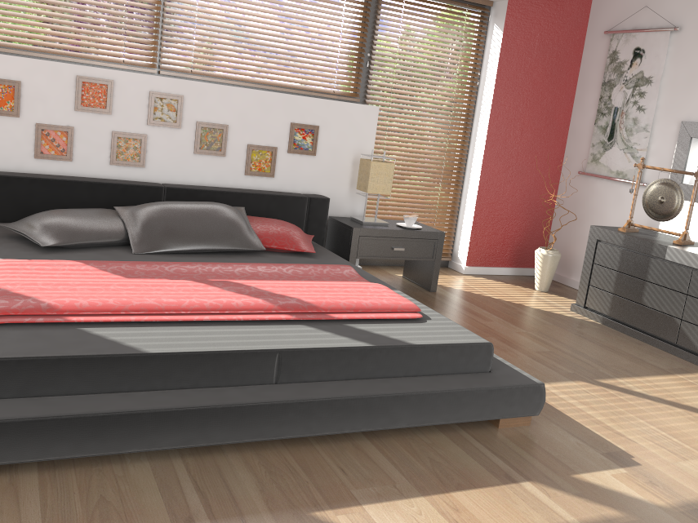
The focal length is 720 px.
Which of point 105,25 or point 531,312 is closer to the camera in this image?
point 105,25

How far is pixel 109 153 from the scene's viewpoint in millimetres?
4314

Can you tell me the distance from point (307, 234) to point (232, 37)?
1.42m

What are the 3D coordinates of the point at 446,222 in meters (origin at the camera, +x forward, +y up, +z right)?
(5.76, 0.31, 0.78)

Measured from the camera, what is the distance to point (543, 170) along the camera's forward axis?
5832mm

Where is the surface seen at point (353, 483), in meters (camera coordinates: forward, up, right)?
(2.30, -0.70, 0.01)

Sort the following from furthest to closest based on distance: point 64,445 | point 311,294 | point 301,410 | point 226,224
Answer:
1. point 226,224
2. point 311,294
3. point 301,410
4. point 64,445

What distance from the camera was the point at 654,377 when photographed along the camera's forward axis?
3.75 meters

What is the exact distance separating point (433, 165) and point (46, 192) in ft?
9.27

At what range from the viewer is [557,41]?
5586 mm

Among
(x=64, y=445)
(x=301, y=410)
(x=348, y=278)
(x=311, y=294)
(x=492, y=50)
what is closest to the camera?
(x=64, y=445)

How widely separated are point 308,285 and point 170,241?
0.91 m

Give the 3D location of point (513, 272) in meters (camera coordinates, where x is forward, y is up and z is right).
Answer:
(5.92, -0.09, 1.35)

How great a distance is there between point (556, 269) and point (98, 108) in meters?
3.73

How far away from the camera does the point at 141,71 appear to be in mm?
4538

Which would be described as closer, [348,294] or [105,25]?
[348,294]

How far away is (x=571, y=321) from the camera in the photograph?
4685 mm

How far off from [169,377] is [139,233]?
5.04 ft

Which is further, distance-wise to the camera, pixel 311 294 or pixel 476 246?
pixel 476 246

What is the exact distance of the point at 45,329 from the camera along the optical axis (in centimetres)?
243

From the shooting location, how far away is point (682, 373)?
3.87m

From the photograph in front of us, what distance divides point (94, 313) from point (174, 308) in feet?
0.93

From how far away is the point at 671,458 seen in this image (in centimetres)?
279
